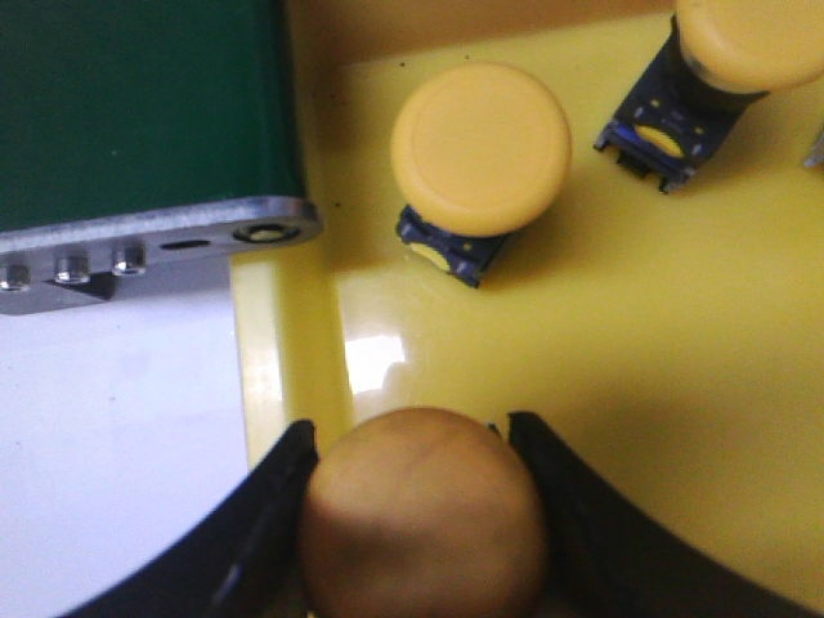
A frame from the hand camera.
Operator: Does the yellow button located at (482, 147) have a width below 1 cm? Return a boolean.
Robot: false
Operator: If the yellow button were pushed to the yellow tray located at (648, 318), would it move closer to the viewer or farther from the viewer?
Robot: farther
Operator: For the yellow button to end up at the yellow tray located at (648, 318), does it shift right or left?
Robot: right
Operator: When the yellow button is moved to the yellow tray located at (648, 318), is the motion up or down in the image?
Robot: down
